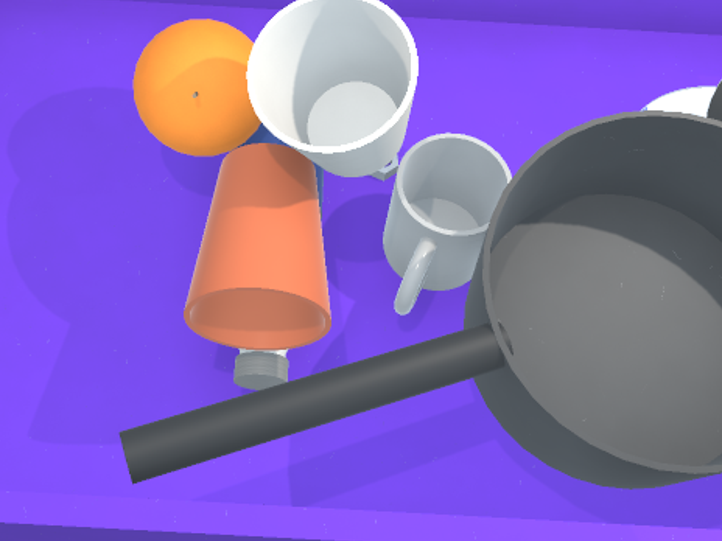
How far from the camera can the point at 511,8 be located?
2.207ft

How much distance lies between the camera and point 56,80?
64.0 cm

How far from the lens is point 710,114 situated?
53.8cm

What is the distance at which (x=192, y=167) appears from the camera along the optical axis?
62.0 cm

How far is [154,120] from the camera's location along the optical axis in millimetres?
526

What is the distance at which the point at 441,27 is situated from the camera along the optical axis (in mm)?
681

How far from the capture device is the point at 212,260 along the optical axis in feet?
1.529

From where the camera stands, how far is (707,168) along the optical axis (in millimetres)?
496
